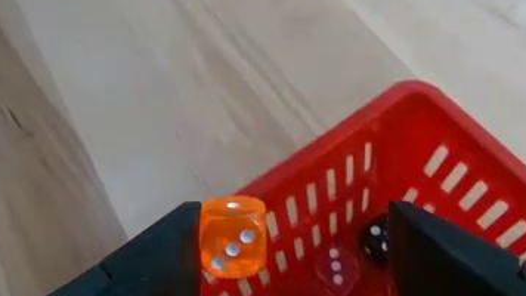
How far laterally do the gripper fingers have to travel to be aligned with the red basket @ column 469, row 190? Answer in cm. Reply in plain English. Close to 5.0cm right.
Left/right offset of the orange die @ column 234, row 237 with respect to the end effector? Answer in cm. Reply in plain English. 1.5cm left, roughly.
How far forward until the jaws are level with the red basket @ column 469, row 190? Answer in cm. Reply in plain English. Close to 2.7cm.
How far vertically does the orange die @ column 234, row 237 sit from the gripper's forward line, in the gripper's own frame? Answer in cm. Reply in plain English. Just 0.2cm down.
